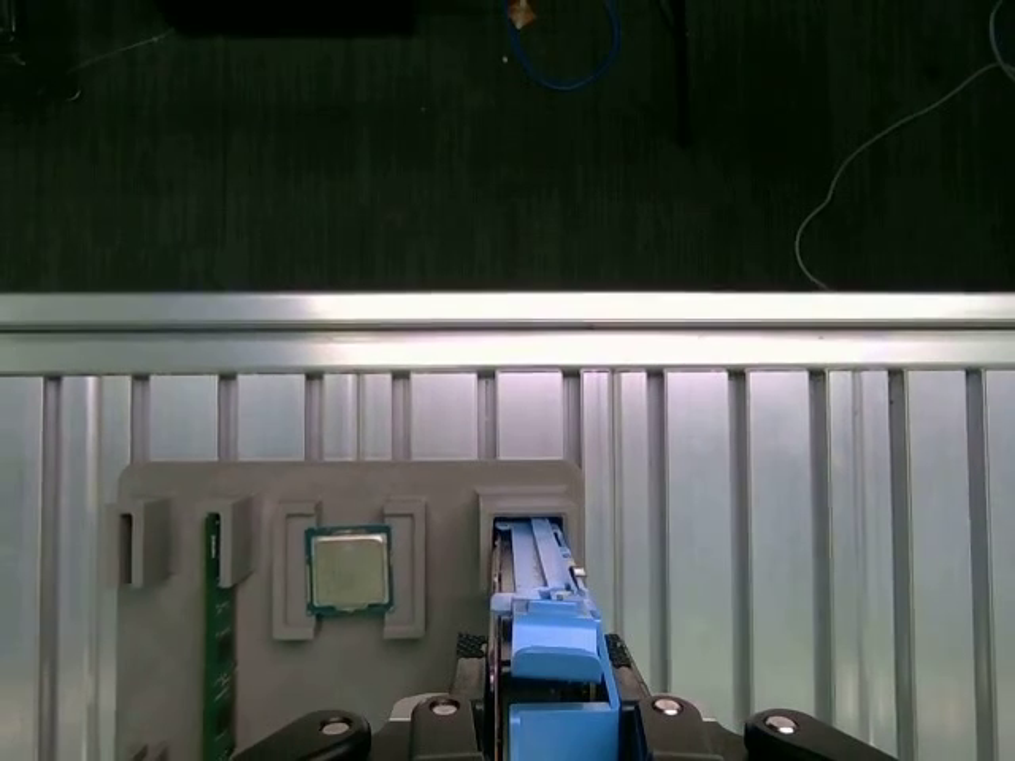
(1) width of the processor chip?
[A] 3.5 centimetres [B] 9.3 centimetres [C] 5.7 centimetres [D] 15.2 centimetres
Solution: A
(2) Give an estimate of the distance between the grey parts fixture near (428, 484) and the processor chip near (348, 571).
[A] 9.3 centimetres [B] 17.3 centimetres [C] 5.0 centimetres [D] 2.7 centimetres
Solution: C
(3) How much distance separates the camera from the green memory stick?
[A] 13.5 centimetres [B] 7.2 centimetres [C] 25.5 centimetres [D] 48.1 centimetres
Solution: C
